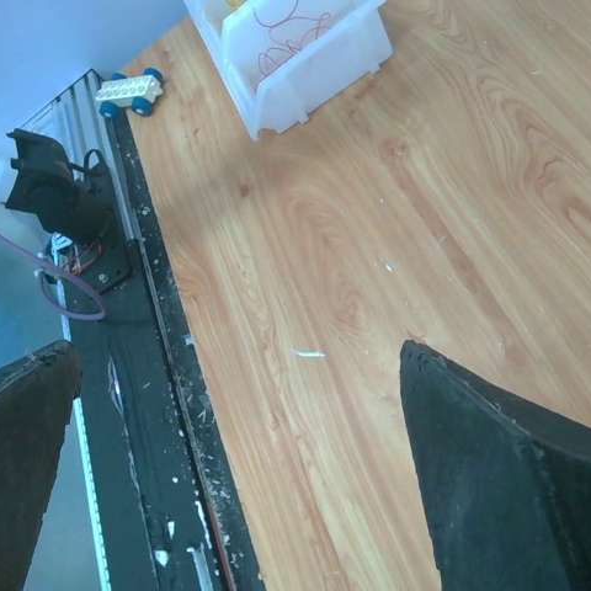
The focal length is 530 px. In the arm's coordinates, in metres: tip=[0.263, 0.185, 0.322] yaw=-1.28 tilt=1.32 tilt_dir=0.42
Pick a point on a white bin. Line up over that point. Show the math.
White bin: at (312, 56)
Spot straight below the gripper: (429, 461)
Gap right in the picture ≈ -0.049 m
Gap up in the picture ≈ 0.372 m
Picture right, in the arm's axes = (cos(yaw), sin(yaw)) = (cos(-1.28), sin(-1.28)) = (0.287, -0.958)
Picture up, in the arm's axes = (-sin(yaw), cos(yaw)) = (0.958, 0.287)
Move = gap right · picture right + gap up · picture up = -0.049 · (0.287, -0.958) + 0.372 · (0.958, 0.287) = (0.342, 0.154) m
Goal = tip + move = (0.263, 0.185) + (0.342, 0.154) = (0.605, 0.339) m
Length of the move = √(0.342² + 0.154²) = 0.375 m
Lined up already (within 0.02 m)? 0.375 ≥ 0.02, so no
